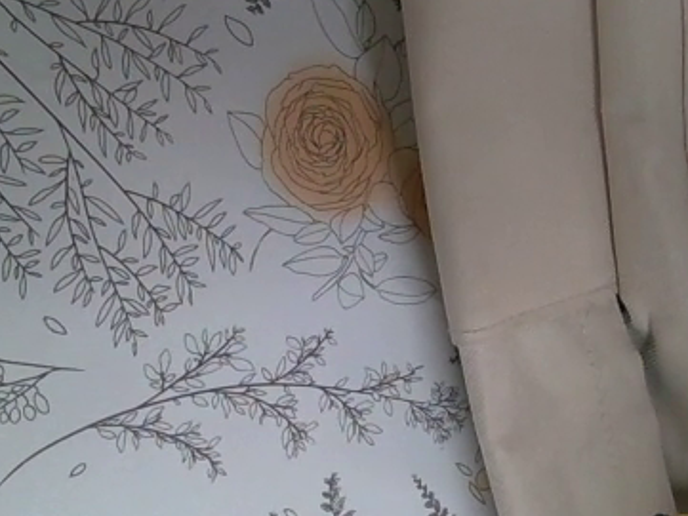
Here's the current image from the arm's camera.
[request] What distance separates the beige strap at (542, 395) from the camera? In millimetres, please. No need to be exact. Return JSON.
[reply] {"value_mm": 217}
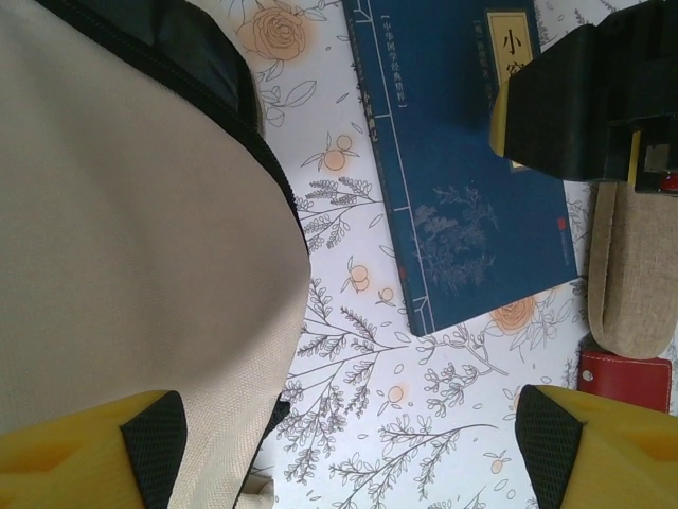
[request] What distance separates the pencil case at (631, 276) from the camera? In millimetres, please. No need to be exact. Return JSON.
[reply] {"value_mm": 264}
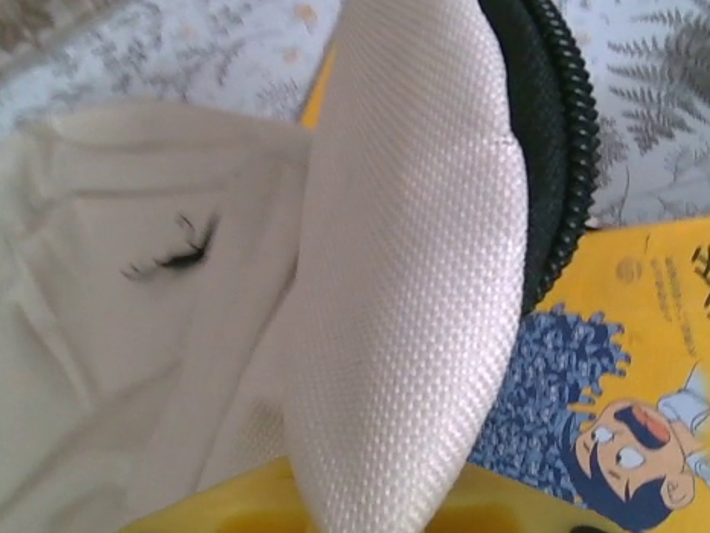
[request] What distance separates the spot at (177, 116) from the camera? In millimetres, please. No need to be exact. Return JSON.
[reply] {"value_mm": 422}
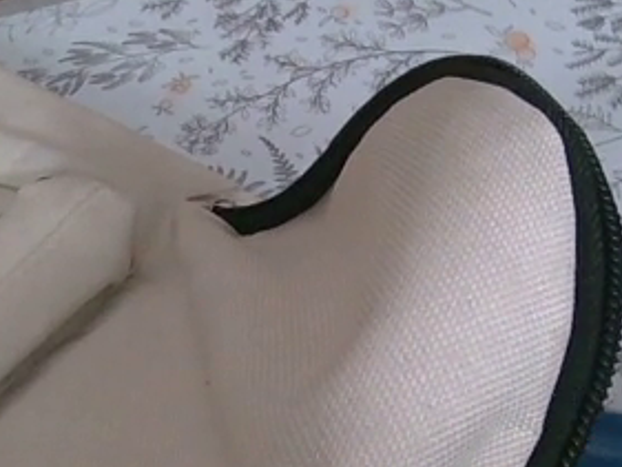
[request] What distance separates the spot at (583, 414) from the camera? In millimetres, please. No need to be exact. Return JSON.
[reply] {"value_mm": 116}
